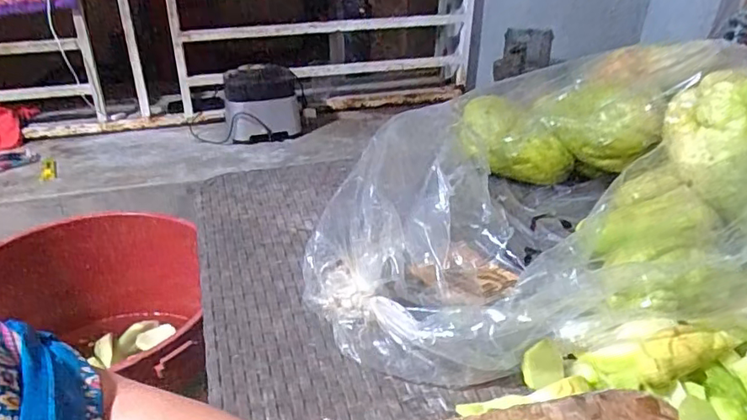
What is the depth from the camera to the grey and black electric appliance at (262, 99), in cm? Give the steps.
Edge pixels: (261, 64), (261, 141)
True span parallel to the image plane: about 21.8 cm
Span in pixels = 141 - 64 = 77 px
Focal length: about 550 px
Depth = focal length * true span / span in pixels = 550 * 21.8 / 77 = 155.7 cm
